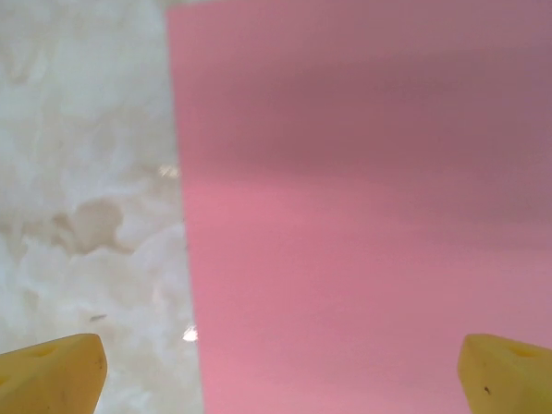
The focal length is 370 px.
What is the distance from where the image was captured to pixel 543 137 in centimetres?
12.6

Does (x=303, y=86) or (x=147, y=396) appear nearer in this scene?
(x=303, y=86)

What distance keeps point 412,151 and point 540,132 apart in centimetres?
4.3

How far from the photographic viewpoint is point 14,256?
18.7 cm

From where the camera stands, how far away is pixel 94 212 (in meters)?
0.172

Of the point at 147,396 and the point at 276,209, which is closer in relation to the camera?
the point at 276,209

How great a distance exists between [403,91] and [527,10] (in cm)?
4.6

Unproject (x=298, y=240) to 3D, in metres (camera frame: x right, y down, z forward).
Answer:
(0.009, 0.014, 0.152)

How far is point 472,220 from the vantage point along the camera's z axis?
136mm

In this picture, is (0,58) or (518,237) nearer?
(518,237)

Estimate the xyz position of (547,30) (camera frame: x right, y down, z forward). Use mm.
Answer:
(92, -60, 122)

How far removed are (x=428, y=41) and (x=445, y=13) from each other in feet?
0.034

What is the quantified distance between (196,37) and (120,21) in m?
0.035

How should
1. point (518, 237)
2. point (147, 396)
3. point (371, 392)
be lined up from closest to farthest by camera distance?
point (518, 237), point (371, 392), point (147, 396)

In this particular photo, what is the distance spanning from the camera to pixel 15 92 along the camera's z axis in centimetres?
17.2

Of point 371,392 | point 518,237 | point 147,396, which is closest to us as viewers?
point 518,237

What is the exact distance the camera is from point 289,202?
150mm

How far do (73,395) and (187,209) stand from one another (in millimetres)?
90

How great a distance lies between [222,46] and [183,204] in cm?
6.8

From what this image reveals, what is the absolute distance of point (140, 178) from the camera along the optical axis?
164mm

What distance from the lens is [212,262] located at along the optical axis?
162 millimetres

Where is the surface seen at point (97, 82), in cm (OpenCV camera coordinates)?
(-7.9, -5.5, 16.1)

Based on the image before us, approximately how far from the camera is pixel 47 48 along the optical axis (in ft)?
0.539
